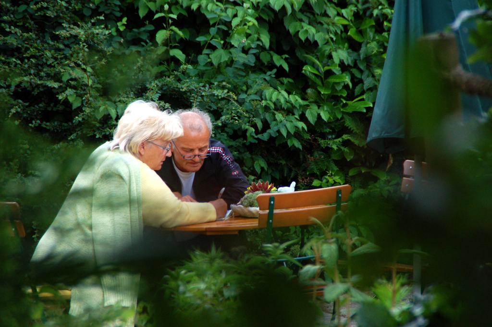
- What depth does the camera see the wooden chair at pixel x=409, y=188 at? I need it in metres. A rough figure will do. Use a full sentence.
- The scene depth at the wooden chair at pixel x=409, y=188 is 3.6 meters.
